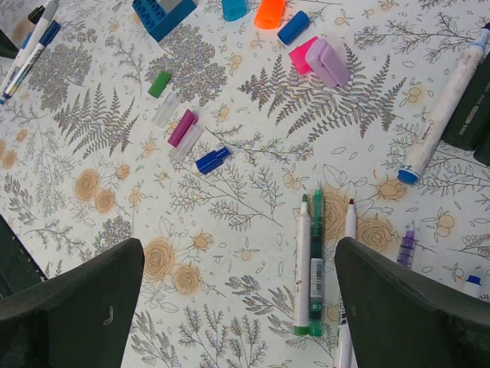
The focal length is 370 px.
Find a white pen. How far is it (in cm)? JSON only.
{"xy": [421, 150], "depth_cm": 27.5}
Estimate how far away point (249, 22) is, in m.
0.400
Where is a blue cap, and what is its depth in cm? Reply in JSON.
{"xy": [297, 25], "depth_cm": 35.8}
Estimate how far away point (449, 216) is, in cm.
26.8
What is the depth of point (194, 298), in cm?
34.2
